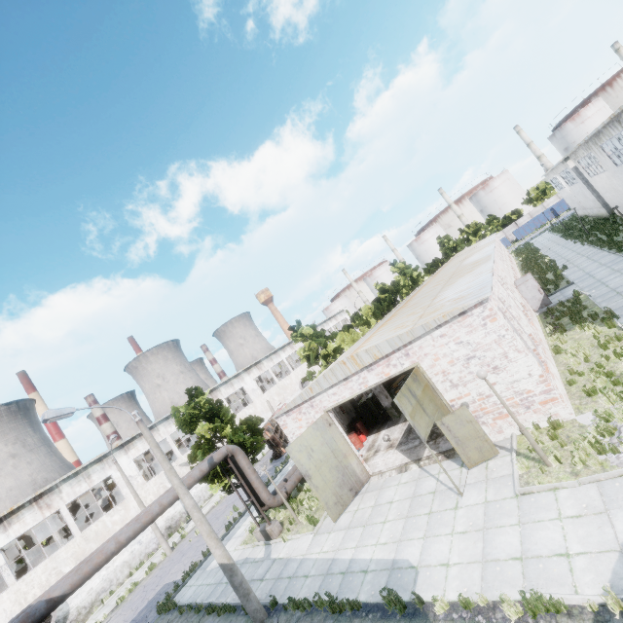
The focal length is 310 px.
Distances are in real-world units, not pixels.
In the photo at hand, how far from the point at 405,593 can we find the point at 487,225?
8374 cm

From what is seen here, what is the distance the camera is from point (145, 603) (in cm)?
1928

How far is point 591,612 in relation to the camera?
5859 millimetres

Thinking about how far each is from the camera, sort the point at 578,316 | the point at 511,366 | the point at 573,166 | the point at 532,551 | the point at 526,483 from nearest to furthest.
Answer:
the point at 532,551 → the point at 526,483 → the point at 511,366 → the point at 578,316 → the point at 573,166

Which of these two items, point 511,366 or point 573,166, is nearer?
point 511,366

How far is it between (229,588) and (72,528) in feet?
63.2

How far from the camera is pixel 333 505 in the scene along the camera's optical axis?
14.1m

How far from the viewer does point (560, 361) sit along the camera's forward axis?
14281 mm

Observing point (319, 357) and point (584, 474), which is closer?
point (584, 474)

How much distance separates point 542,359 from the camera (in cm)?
1271

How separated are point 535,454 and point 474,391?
8.56 ft

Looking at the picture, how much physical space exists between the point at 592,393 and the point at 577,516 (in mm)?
5060

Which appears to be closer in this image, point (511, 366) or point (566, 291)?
point (511, 366)

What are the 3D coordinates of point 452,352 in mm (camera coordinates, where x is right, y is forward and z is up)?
(5426, 12016, -1596)

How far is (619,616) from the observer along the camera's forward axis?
5.57 meters

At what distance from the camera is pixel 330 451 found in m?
15.1

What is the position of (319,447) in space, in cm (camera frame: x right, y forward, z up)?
(40, 1493, -651)

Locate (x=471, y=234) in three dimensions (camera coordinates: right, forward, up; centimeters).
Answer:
(3920, 7625, 1894)

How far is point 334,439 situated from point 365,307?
30524mm

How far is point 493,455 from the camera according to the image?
11.1 m

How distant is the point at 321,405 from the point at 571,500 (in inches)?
395

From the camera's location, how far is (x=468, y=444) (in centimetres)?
1131

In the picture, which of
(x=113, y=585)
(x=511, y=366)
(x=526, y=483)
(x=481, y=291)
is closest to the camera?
(x=526, y=483)
